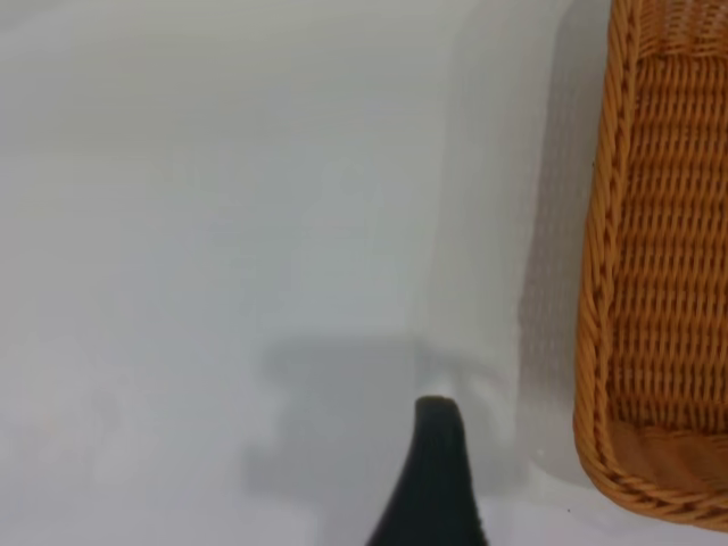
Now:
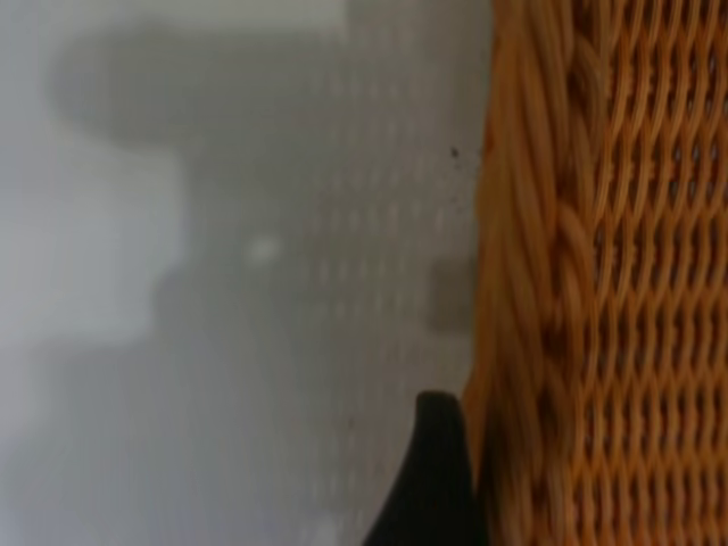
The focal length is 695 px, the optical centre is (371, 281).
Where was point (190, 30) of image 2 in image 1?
[486, 111]
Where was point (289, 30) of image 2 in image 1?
[527, 114]
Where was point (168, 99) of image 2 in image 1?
[472, 137]
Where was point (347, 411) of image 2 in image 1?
[534, 285]
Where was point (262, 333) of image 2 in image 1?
[497, 241]
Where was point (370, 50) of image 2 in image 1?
[563, 123]
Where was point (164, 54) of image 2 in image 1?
[473, 119]
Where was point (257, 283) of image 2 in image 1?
[498, 218]
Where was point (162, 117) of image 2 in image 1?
[468, 144]
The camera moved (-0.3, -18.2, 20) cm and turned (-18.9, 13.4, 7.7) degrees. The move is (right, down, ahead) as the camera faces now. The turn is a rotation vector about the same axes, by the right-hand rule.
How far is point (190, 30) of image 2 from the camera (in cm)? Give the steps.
In image 1: (486, 111)
Lens distortion: small
Without the rotation = (486, 111) rotated by (18.9, -13.4, -7.7) degrees = (282, -167)
Parallax in y = -167 - 30 = -197 px
Pixels from centre = -167 - 281 = -448 px
Depth = (focal length · move down - pixels from centre · move ahead) / parallax = (695 · (-18.2) - (-448) · 20) / (-197) = (-12649 - (-8960)) / (-197) = -3689 / (-197) = 18.7 cm
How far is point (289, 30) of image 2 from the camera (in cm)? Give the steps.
In image 1: (527, 114)
Lens distortion: small
Without the rotation = (527, 114) rotated by (18.9, -13.4, -7.7) degrees = (328, -165)
Parallax in y = -165 - 30 = -195 px
Pixels from centre = -165 - 281 = -446 px
Depth = (focal length · move down - pixels from centre · move ahead) / parallax = (695 · (-18.2) - (-446) · 20) / (-195) = (-12649 - (-8920)) / (-195) = -3729 / (-195) = 19.1 cm
